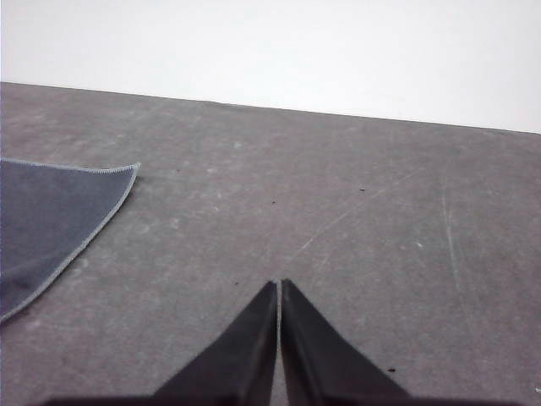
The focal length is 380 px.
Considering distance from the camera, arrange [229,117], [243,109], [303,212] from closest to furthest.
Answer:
[303,212], [229,117], [243,109]

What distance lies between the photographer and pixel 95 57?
2.308 feet

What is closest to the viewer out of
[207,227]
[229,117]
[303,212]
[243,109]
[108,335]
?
[108,335]

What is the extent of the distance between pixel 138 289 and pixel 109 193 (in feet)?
0.51

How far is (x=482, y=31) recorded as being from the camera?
0.63m

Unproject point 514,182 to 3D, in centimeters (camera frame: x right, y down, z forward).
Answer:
(31.1, -2.6, 50.5)

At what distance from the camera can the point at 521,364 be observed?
257 mm

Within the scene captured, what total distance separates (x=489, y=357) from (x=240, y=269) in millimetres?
191

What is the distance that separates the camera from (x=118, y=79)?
71.9 centimetres

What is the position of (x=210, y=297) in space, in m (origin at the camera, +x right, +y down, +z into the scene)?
(-0.051, 0.072, 0.290)

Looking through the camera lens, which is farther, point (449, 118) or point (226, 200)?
point (449, 118)

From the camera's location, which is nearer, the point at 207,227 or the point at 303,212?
the point at 207,227

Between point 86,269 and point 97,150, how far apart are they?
0.792ft

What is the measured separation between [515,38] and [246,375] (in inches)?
29.21

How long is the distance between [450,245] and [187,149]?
0.35 m

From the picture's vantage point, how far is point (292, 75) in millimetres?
687

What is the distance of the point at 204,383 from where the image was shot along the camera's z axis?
70 mm

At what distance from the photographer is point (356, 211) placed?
41.3cm

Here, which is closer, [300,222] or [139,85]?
[300,222]

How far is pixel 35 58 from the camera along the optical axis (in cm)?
71.4

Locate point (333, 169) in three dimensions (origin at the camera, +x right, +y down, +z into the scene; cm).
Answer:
(7.3, -4.2, 50.0)

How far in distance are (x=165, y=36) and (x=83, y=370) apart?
1.959 feet

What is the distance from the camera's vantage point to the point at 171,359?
9.54 inches
